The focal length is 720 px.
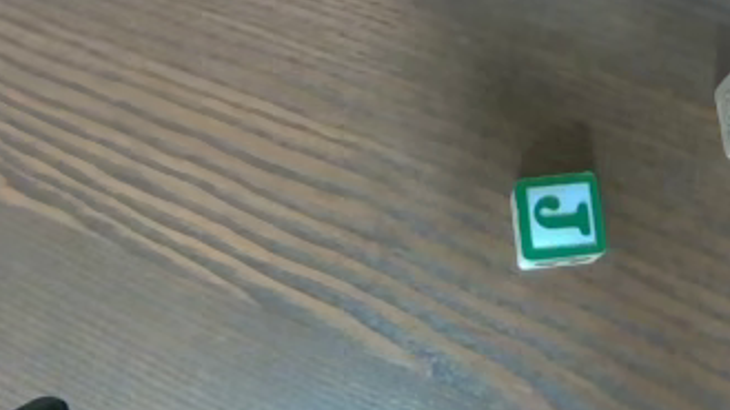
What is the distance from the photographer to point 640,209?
0.921 feet

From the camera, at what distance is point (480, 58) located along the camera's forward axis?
303 mm

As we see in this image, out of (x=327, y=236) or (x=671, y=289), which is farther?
(x=327, y=236)

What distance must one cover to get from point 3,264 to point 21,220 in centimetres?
2.0

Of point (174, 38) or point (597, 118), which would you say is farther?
point (174, 38)

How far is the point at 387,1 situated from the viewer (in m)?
0.32

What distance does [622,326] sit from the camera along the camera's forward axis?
0.898ft

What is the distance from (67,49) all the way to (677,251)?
0.28 metres

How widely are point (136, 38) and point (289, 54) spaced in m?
0.07

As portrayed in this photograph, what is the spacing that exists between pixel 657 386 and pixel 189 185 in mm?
207

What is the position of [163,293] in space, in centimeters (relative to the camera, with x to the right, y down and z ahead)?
(-8.3, 3.7, 30.8)

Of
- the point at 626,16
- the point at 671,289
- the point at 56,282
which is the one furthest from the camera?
the point at 56,282

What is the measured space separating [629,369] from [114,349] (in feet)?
0.68

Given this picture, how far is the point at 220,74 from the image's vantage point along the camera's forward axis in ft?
1.06

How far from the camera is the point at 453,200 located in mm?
294

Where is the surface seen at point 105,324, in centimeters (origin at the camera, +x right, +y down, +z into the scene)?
(-10.7, 5.0, 30.9)

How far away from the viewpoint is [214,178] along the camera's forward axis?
313mm

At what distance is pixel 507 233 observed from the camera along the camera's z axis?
288 millimetres

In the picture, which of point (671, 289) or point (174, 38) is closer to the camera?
point (671, 289)

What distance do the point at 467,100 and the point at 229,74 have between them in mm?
105

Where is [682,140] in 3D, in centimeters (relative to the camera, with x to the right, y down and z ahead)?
(12.9, -2.6, 28.3)

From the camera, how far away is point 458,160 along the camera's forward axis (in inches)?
11.69

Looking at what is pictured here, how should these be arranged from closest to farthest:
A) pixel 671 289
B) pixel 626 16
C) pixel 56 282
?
pixel 671 289, pixel 626 16, pixel 56 282
